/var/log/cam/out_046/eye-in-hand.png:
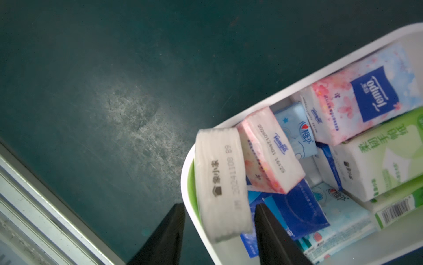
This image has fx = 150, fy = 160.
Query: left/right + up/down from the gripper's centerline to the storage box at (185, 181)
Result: Shift it 0.026 m left and 0.008 m up.
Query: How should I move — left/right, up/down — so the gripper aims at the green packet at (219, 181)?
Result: The offset is 0.002 m left and 0.025 m up.
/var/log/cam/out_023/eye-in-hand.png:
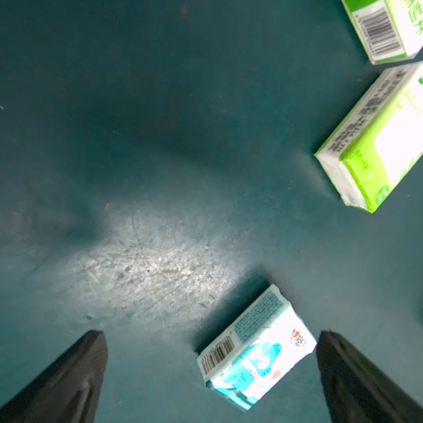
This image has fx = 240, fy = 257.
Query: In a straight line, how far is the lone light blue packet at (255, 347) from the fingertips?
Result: Estimated at 0.074 m.
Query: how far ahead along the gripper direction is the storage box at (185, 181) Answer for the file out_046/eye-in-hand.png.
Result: 0.020 m or so.
